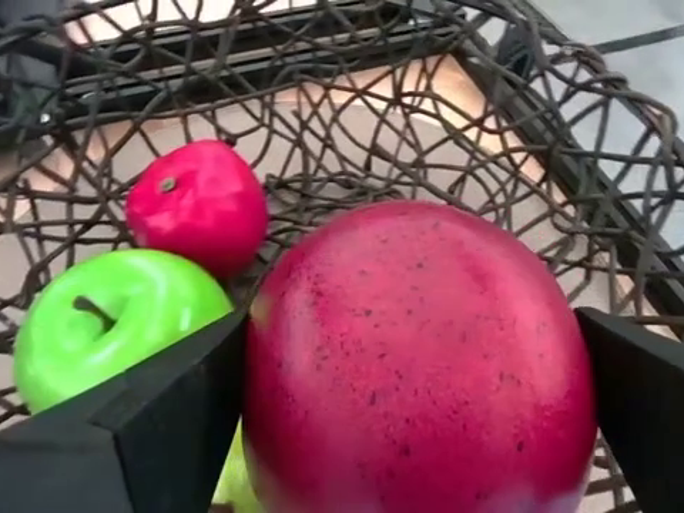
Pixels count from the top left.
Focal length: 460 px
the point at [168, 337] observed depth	176 millimeters
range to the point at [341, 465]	77 millimeters
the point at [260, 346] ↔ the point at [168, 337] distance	99 millimeters
